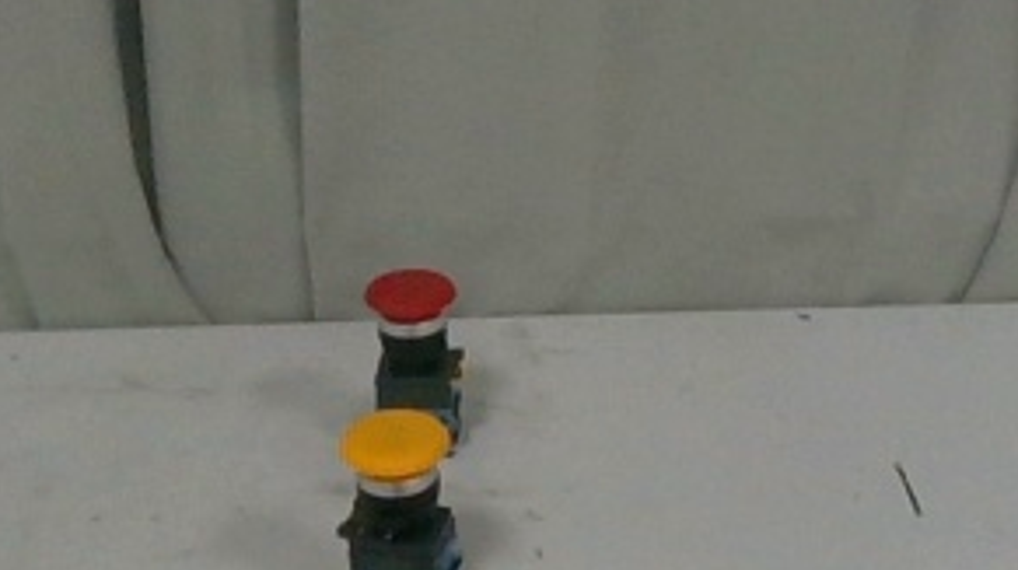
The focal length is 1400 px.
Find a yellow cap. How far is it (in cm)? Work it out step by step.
Pixel: (390, 442)
Edges: (341, 445), (449, 445)
Span in pixels = 449 - 341 = 108 px
True span ≈ 3.8 cm
Distance = focal length · true span / span in pixels = 1400 · 3.8 / 108 = 49.3 cm
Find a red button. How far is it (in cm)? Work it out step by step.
Pixel: (404, 295)
Edges: (365, 297), (453, 297)
Span in pixels = 453 - 365 = 88 px
True span ≈ 3.6 cm
Distance = focal length · true span / span in pixels = 1400 · 3.6 / 88 = 57.3 cm
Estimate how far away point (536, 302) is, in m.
0.715
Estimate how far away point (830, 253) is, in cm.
69.7
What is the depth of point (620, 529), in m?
0.564
